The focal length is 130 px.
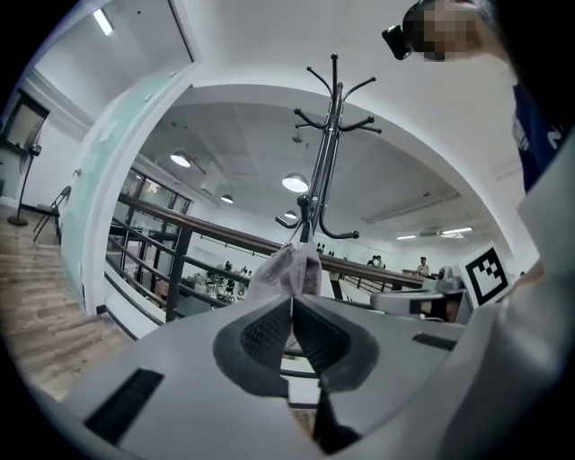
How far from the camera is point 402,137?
888 millimetres

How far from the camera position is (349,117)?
0.928 metres

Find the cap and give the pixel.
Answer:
(287, 269)

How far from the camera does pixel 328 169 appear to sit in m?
0.362

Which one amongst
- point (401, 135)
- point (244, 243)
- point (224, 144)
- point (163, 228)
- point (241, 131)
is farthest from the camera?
point (163, 228)

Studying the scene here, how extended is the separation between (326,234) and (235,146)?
157.28 inches

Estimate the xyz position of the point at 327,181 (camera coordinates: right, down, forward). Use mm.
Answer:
(108, -136, 362)

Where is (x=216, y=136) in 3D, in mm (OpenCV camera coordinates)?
(-1885, -2445, 2904)

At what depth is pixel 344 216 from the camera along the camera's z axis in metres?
5.406

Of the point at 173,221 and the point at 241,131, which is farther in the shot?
the point at 241,131

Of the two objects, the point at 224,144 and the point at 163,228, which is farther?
the point at 163,228

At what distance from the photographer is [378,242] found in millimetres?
5572

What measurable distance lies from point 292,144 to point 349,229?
406.2 cm

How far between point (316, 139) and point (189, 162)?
2.976 meters

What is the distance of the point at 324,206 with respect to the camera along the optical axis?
1.140 ft

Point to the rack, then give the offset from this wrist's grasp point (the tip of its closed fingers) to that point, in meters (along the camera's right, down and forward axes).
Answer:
(328, 153), offset (0.110, -0.281, 0.256)

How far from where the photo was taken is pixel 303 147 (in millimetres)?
2835

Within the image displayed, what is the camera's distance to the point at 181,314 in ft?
2.005

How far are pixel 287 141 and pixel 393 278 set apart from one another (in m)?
3.211
